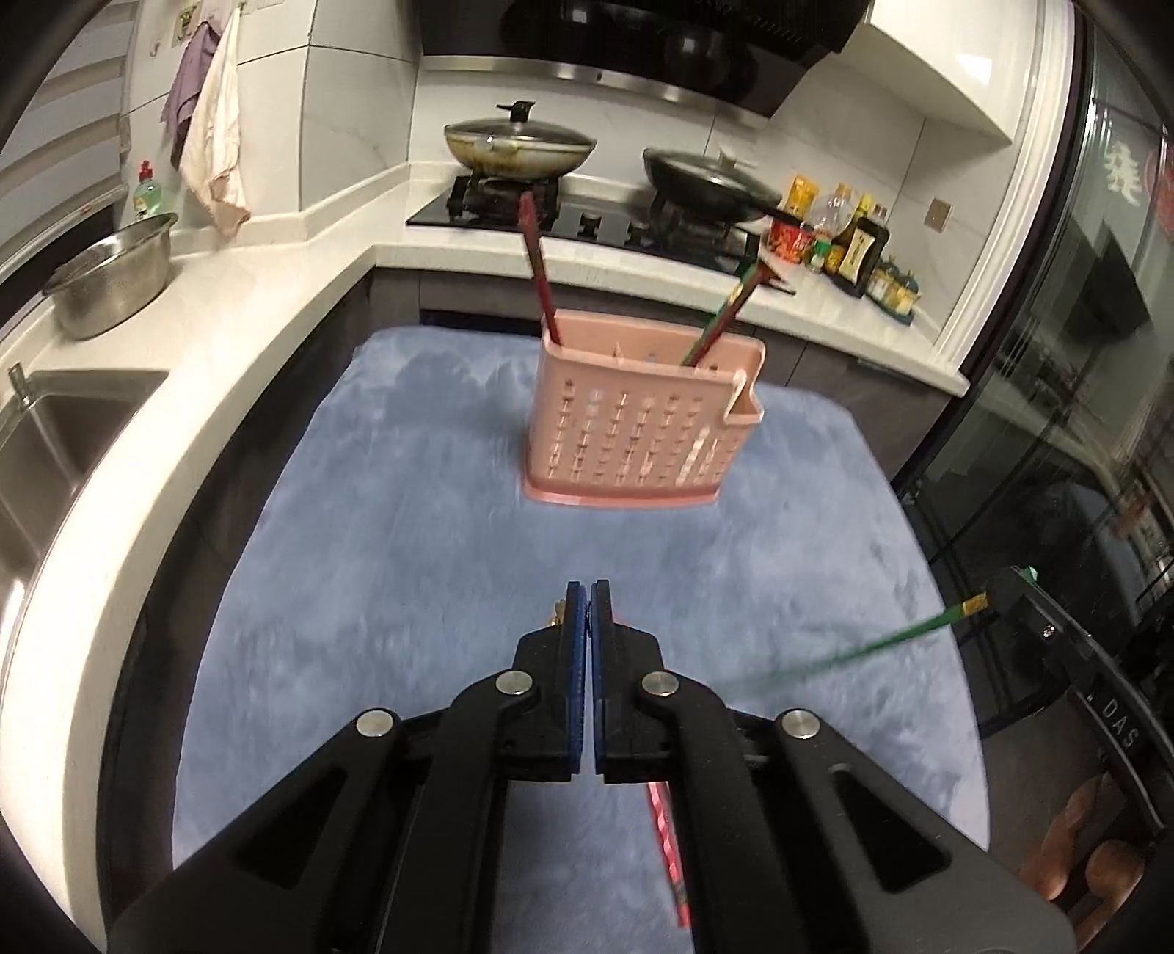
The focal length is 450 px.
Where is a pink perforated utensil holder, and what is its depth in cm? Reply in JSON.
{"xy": [625, 425], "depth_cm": 33.2}
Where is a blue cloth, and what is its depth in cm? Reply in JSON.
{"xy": [397, 564], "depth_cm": 31.4}
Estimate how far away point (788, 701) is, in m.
0.294
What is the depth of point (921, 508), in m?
1.039
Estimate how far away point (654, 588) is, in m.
0.346
